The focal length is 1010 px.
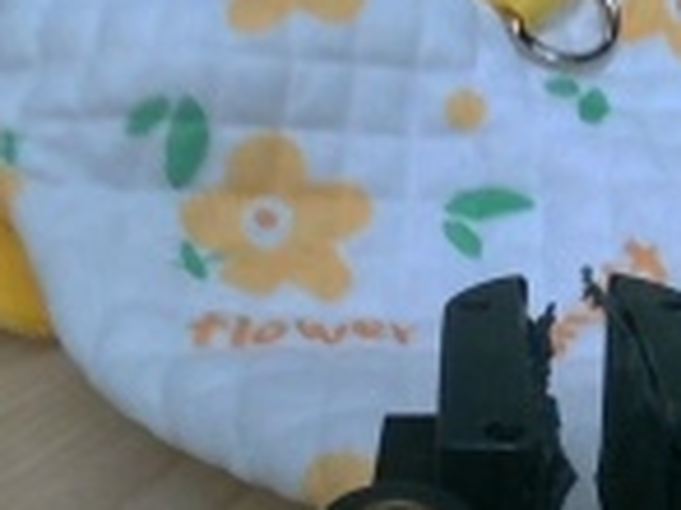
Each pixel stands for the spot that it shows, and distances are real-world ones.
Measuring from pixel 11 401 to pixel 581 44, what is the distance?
4.56 inches

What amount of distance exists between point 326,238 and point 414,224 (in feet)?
0.05

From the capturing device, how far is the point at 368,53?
16.7 centimetres

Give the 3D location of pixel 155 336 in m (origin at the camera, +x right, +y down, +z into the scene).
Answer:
(-0.025, 0.011, 0.143)

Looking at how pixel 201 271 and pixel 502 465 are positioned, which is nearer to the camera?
pixel 502 465

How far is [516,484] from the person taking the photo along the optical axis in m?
0.07

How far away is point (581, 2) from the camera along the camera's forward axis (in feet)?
0.62

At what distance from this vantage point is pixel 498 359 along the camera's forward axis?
0.279 ft

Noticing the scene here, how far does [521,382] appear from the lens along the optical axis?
0.266 feet

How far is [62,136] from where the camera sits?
0.539 feet

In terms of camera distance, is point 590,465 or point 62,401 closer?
point 590,465

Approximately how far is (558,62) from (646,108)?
1.8cm

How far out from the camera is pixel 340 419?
0.435 feet

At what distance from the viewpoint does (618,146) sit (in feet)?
0.54

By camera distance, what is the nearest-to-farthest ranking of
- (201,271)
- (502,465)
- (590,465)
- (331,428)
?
(502,465)
(590,465)
(331,428)
(201,271)

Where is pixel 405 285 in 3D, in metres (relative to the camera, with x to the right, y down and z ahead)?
(0.010, 0.005, 0.153)

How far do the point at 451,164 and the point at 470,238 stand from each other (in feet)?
0.04

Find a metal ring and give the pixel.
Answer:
[562,16]
